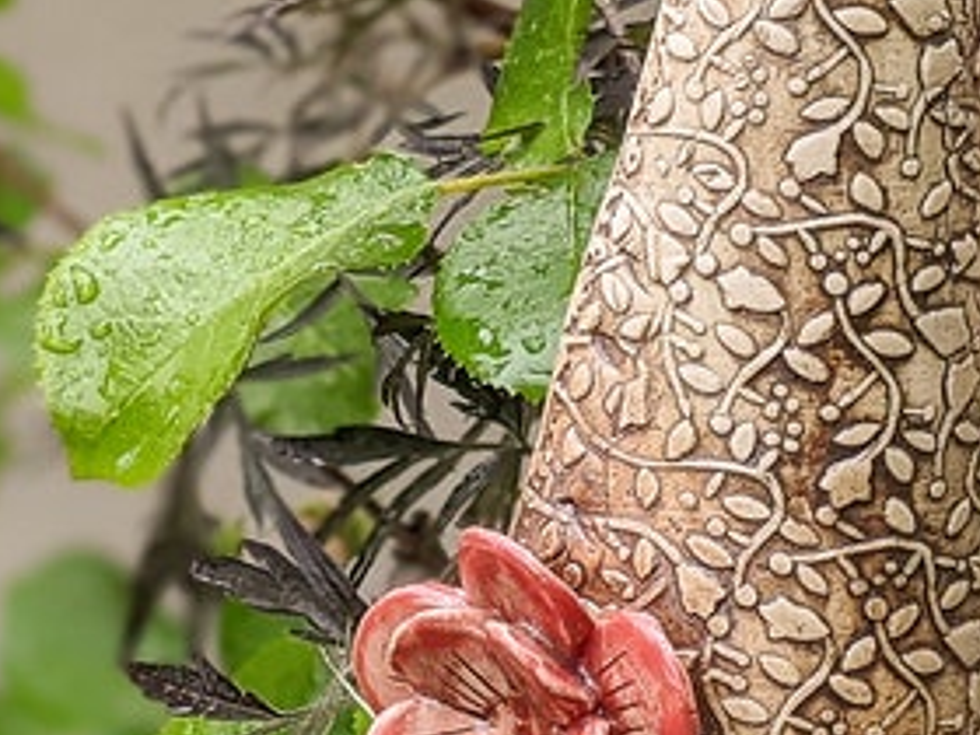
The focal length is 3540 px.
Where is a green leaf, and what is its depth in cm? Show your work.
Pixel: (201, 302)
Endpoints: (47, 404), (411, 162)
Apparent size = √((411 − 47)² + (404 − 162)²) = 437 px
Actual size ≈ 6.3 cm
Distance = focal length × actual size ÷ apparent size = 3540 × 6.3 ÷ 437 = 51.0 cm
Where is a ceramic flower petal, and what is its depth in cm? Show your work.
Pixel: (484, 666)
Endpoints: (397, 638), (589, 701)
Apparent size = √((589 − 397)² + (701 − 638)²) = 202 px
Actual size ≈ 2.7 cm
Distance = focal length × actual size ÷ apparent size = 3540 × 2.7 ÷ 202 = 47.3 cm
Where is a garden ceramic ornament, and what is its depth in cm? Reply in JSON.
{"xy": [764, 316], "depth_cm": 45.6}
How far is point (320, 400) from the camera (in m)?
0.706
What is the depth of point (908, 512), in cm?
45.9
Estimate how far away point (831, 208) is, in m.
0.456
